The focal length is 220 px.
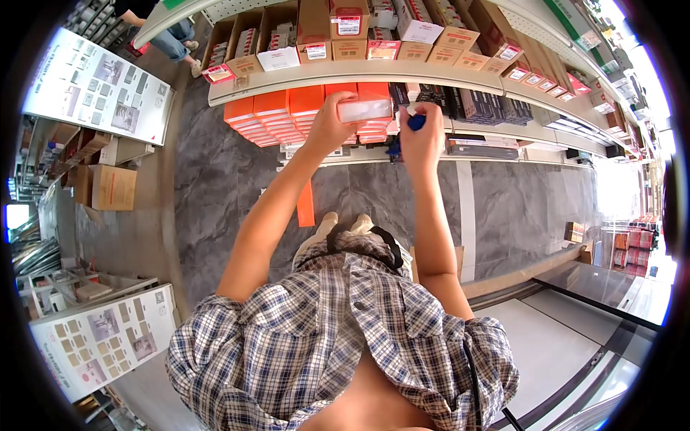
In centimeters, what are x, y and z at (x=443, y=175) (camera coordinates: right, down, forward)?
(75.8, -24.7, 156.3)

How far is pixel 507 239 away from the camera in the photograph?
1.52 meters

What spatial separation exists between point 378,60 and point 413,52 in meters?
0.10

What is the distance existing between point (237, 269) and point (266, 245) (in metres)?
0.08

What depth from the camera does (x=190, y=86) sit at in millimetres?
1607

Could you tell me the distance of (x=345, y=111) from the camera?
37.1cm

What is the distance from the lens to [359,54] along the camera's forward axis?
1.503 feet

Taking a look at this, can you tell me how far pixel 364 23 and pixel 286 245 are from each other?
1342mm

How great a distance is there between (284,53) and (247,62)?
0.11 meters

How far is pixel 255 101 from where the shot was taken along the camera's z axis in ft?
1.84

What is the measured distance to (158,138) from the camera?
1469 millimetres

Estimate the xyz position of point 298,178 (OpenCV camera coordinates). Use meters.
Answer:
(-0.083, -0.053, 0.390)

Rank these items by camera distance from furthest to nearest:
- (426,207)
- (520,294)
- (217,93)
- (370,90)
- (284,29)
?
(520,294) > (370,90) > (217,93) > (284,29) > (426,207)

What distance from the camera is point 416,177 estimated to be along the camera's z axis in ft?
1.10

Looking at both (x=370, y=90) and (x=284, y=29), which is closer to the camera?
(x=284, y=29)

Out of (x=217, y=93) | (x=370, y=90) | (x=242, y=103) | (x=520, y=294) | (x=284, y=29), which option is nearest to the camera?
(x=284, y=29)

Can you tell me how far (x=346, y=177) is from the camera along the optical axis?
4.790ft

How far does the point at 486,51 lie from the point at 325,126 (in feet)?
1.79

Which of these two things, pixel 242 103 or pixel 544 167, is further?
pixel 544 167

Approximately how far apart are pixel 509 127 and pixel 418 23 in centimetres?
92.9

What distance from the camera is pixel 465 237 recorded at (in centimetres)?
152.5

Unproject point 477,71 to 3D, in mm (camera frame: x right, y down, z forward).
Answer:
(403, -415, 482)

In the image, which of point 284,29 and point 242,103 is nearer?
point 284,29
